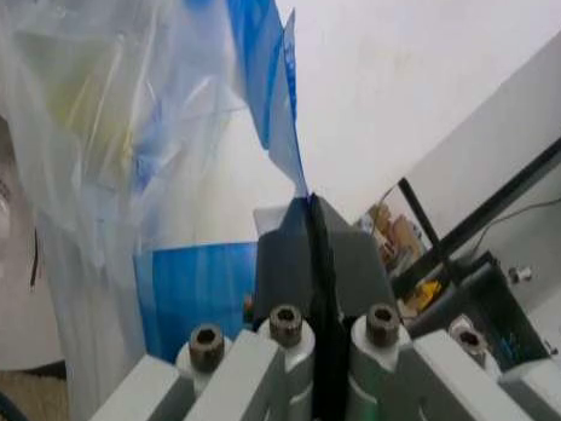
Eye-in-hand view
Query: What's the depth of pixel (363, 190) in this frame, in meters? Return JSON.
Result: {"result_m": 0.663}
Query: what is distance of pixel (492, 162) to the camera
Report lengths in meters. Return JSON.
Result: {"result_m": 1.340}
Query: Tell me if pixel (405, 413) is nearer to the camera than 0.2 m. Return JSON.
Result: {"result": true}
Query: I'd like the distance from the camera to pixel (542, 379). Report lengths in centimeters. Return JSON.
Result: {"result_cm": 7.0}
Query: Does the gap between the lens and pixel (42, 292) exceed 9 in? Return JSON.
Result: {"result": true}
